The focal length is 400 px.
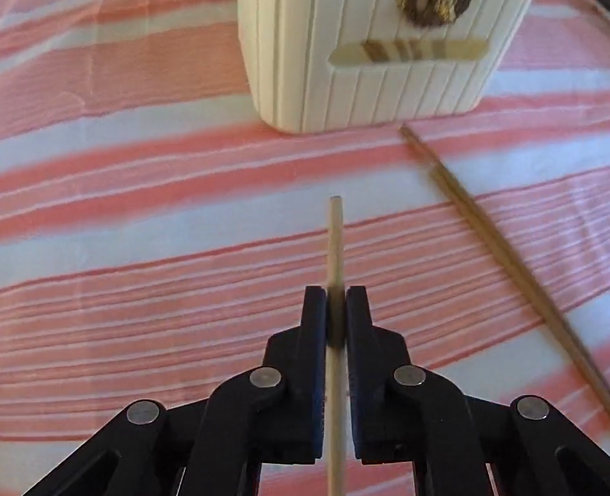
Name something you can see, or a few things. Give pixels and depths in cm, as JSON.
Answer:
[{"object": "striped desk", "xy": [77, 170], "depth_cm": 20.7}, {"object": "holder", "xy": [373, 28], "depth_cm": 16.5}]

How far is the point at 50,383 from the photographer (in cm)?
15.9

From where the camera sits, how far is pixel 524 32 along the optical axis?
0.980ft

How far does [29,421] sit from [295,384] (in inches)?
6.49

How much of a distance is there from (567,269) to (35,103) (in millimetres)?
373

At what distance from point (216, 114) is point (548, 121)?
0.242 metres

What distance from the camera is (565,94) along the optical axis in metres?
0.266

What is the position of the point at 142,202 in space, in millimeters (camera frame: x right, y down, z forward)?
(-89, -23, 202)

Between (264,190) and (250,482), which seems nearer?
(250,482)

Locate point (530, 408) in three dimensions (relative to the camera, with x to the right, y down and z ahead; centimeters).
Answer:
(4.1, 3.1, 6.2)

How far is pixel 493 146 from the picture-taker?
23.5cm

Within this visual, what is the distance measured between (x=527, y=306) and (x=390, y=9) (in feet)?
0.552

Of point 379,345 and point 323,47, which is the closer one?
point 379,345

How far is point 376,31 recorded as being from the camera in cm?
16.7

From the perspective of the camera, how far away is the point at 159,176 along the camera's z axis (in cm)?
20.9

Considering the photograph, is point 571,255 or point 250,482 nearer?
point 250,482

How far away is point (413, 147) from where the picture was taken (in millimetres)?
229

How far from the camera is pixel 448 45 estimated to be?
183mm
